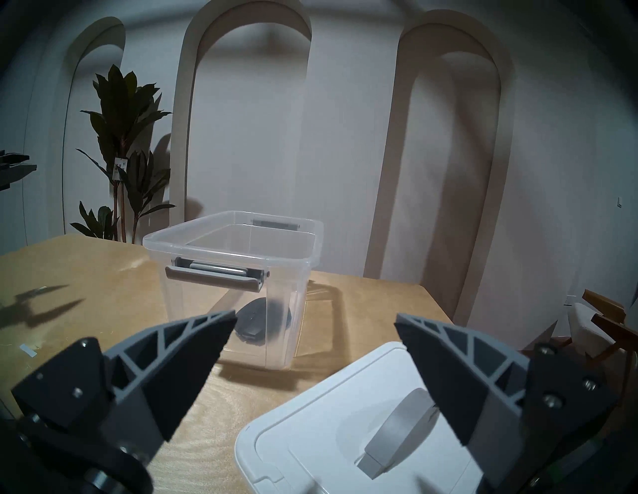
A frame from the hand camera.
The spot at (105, 132) sits 1130 mm from the camera.
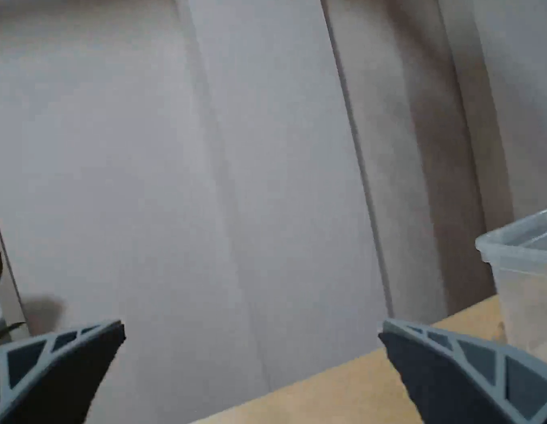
The spot at (381, 90) sits 1784 mm from the camera.
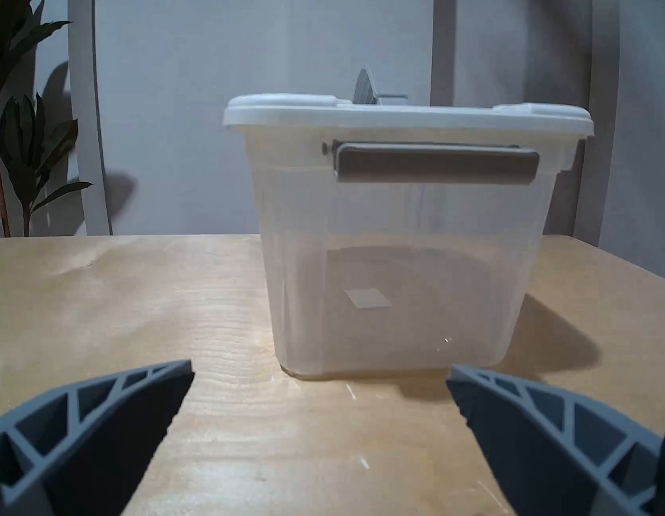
The spot at (132, 225) sits 1605 mm from the camera.
